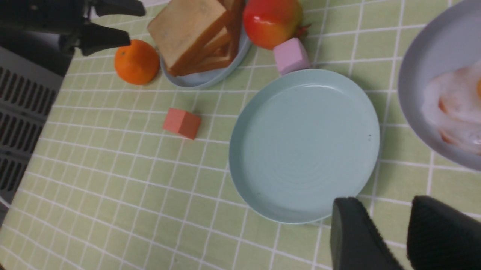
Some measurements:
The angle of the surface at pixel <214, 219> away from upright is 90 degrees.
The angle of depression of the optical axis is 50 degrees.
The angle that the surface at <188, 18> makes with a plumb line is 88 degrees.
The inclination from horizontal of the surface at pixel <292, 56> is 4 degrees.
